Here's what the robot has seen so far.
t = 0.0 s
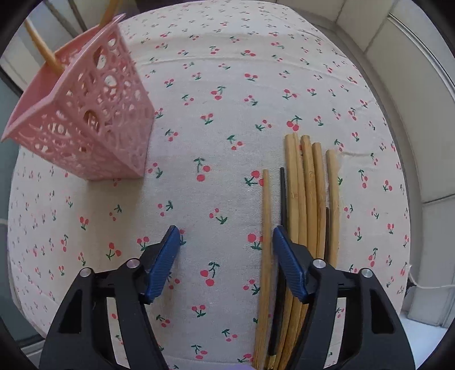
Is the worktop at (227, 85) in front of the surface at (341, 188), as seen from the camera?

No.

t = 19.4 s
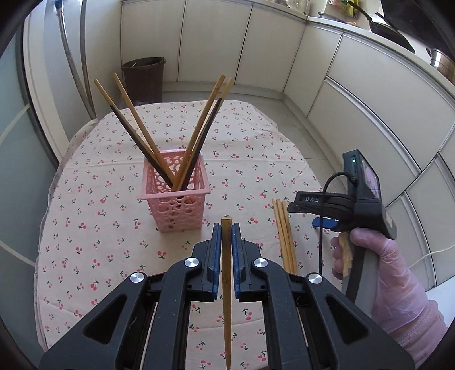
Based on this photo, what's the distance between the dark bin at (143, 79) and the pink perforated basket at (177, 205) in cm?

85.8

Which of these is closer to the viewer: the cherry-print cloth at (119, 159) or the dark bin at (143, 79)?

cherry-print cloth

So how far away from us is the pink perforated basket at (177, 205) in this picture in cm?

20.6

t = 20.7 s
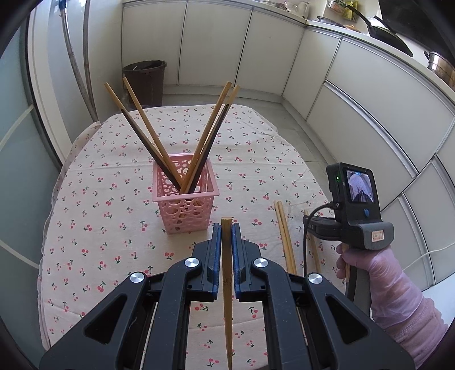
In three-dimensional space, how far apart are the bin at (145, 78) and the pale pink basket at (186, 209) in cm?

85.5

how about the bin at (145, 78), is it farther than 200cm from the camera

No.

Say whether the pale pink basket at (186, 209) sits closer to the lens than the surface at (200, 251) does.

No.

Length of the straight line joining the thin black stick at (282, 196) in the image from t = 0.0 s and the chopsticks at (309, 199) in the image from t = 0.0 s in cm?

2.2

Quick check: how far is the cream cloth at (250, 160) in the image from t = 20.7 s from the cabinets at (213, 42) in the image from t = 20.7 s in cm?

96.0

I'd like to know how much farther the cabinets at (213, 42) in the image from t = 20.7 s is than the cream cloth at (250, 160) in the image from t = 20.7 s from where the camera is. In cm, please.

43.7

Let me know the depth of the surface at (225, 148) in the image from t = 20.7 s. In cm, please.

40.3

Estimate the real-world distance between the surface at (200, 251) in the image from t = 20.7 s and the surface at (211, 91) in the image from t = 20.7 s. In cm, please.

128.2

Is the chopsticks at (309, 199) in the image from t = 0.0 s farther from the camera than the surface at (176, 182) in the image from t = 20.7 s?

No.

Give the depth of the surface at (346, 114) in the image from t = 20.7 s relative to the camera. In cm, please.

68.2

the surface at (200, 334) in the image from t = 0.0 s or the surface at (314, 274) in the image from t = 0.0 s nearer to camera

surface at (314, 274) in the image from t = 0.0 s

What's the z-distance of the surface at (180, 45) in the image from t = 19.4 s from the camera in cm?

80.5

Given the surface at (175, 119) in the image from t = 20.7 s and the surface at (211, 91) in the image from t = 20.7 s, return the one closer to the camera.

surface at (175, 119) in the image from t = 20.7 s

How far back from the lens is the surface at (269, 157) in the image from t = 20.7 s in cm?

41.9

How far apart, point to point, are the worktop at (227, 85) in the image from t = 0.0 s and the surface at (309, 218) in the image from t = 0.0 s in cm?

14.0

